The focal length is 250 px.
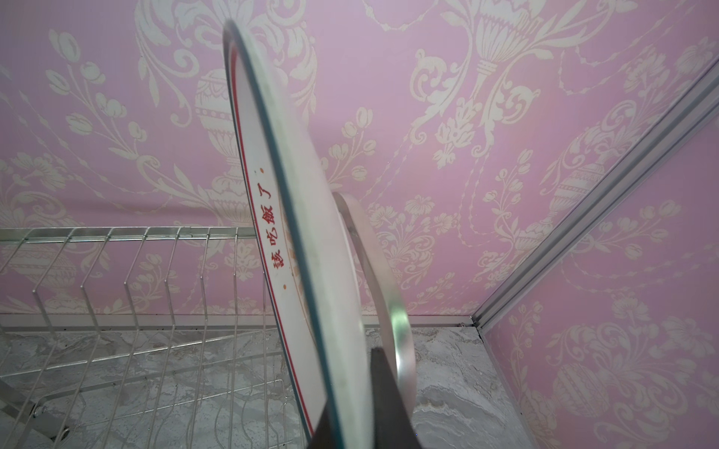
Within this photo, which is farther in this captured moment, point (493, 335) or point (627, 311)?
point (493, 335)

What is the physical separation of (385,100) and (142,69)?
0.258 meters

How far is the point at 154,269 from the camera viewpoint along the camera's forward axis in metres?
0.421

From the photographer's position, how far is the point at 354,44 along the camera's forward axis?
10.61 inches

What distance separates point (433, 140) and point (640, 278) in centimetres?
41.0

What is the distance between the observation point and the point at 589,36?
0.297m

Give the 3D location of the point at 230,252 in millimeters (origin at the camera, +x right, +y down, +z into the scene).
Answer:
(-218, 51, 424)

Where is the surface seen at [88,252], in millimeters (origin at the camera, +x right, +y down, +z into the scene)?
(-413, 46, 382)

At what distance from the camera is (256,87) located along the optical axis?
6.6 cm

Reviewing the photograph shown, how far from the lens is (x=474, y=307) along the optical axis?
67.3 centimetres

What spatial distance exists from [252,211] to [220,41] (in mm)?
175

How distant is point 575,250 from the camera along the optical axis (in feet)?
1.653

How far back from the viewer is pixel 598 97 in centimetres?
34.6

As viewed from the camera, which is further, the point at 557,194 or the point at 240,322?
the point at 240,322

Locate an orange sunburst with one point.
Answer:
[297,274]

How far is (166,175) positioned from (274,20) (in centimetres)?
22.6

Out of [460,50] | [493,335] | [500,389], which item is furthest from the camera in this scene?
[493,335]

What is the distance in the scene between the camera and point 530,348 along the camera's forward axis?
1.883 ft
